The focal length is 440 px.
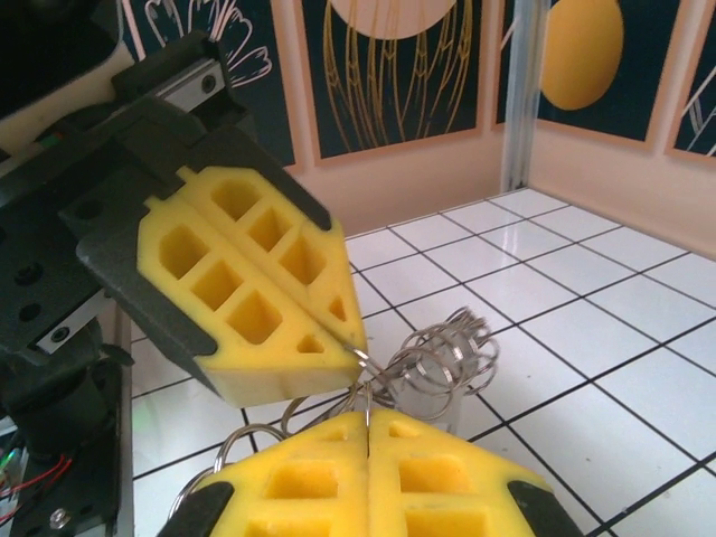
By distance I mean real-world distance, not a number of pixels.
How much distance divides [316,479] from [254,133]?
12.6cm

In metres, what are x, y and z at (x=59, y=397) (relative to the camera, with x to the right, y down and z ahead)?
(-0.235, 0.098, 0.346)

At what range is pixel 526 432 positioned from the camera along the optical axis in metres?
0.368

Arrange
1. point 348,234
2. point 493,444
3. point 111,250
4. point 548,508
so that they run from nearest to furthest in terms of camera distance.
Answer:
1. point 548,508
2. point 111,250
3. point 493,444
4. point 348,234

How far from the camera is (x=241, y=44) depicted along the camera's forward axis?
596 mm

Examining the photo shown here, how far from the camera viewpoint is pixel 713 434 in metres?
0.350

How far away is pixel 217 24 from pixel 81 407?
48.8 cm

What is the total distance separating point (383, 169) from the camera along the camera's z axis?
2.514 feet

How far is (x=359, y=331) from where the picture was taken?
11.1 centimetres

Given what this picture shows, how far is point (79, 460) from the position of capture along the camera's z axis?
36.9 centimetres

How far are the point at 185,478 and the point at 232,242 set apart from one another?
0.324 metres

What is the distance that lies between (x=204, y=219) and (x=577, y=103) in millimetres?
793

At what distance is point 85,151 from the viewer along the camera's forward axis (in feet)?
0.341

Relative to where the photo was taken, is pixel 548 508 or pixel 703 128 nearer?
pixel 548 508

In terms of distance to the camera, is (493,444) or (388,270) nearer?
(493,444)

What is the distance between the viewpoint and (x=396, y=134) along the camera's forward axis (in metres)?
0.752

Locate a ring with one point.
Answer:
(368, 401)

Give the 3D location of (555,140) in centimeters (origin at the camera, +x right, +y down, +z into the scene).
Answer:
(35.8, -24.0, 79.4)
